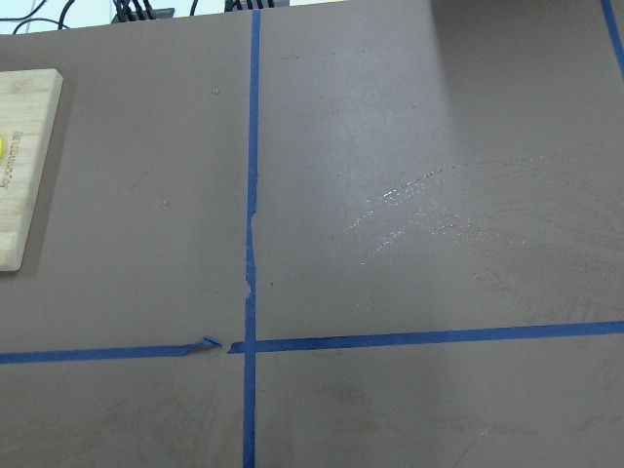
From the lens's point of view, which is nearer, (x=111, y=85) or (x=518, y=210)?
(x=518, y=210)

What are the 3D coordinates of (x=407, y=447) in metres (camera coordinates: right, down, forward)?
(0.077, 0.177, 0.371)

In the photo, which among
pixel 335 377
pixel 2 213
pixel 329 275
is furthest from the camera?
pixel 2 213

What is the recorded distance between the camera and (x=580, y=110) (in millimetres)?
465

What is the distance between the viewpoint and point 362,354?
0.400m

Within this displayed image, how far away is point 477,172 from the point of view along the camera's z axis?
17.75 inches

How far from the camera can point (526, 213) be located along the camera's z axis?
0.432 metres

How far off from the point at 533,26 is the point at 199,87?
384mm

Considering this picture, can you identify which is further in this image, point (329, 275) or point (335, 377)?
point (329, 275)

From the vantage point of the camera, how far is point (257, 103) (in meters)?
0.501

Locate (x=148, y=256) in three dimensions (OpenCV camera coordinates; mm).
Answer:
(-164, 24, 449)

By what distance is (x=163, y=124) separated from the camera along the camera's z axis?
50.2 centimetres

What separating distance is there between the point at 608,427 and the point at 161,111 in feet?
1.725

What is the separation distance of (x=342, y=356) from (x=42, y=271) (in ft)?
1.021

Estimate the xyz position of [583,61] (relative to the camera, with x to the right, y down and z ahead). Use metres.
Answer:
(0.292, -0.184, 0.485)

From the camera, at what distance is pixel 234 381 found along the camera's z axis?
0.401m

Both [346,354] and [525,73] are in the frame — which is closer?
[346,354]

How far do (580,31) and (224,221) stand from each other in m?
0.444

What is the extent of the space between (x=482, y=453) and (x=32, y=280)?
0.446 m

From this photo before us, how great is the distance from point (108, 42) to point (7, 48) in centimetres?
12.7

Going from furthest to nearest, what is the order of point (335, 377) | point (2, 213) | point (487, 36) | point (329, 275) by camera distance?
point (487, 36) > point (2, 213) > point (329, 275) > point (335, 377)

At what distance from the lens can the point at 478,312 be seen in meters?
0.404

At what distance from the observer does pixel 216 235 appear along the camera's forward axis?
0.451m
